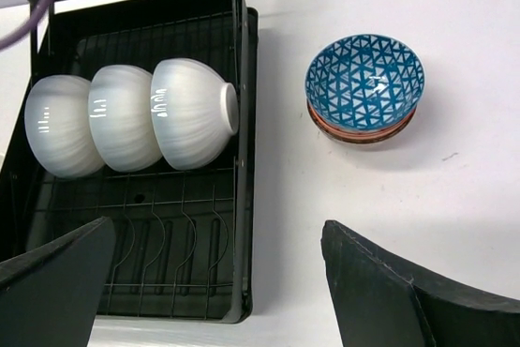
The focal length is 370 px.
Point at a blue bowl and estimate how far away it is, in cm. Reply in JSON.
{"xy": [365, 81], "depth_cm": 43.1}
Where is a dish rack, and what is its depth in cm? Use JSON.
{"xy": [180, 265], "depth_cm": 41.1}
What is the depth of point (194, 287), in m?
0.402
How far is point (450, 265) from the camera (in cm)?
37.9
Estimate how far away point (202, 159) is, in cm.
38.3
